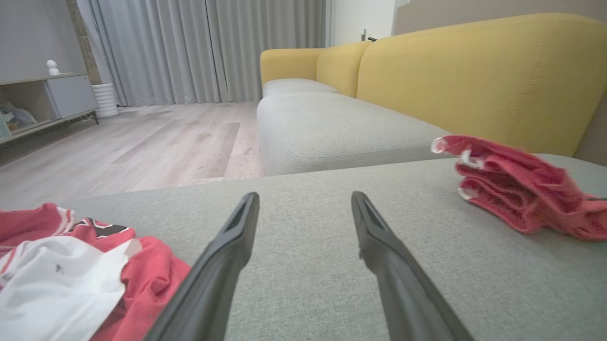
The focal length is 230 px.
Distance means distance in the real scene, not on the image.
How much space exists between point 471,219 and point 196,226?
30.8 cm

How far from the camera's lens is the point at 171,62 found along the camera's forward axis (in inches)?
121.47

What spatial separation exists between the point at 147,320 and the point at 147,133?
2.283 m

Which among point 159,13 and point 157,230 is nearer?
point 157,230

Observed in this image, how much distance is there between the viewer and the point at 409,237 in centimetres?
23.0

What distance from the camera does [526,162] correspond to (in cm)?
22.4

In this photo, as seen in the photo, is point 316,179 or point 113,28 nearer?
point 316,179

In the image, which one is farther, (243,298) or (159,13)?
(159,13)

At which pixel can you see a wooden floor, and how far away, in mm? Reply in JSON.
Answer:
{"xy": [142, 142], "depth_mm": 1745}

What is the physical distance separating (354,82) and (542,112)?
1187mm

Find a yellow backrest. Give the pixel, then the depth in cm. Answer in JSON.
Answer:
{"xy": [474, 71], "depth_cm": 68.2}

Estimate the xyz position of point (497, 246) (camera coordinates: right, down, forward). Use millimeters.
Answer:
(186, 63, 216)

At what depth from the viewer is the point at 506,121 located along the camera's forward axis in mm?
613

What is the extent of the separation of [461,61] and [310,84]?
59.91 inches

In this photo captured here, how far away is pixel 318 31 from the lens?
10.668ft

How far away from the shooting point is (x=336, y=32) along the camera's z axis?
281.9 cm

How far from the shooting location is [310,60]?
2568 mm

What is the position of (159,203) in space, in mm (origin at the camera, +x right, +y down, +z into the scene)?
(-199, 31, 316)

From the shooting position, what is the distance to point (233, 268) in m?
0.071
